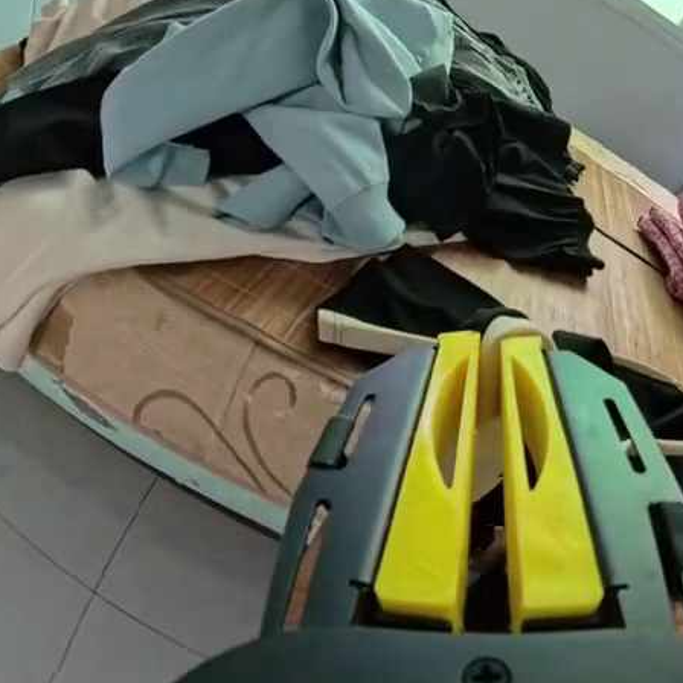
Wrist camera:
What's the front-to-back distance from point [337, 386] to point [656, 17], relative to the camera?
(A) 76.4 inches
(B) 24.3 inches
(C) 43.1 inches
(C) 43.1 inches

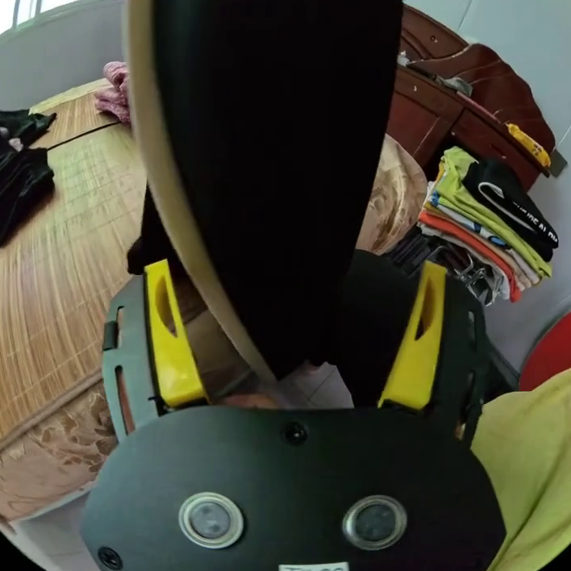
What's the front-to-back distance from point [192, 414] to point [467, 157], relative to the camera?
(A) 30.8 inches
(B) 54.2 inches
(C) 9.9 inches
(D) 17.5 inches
(D) 17.5 inches

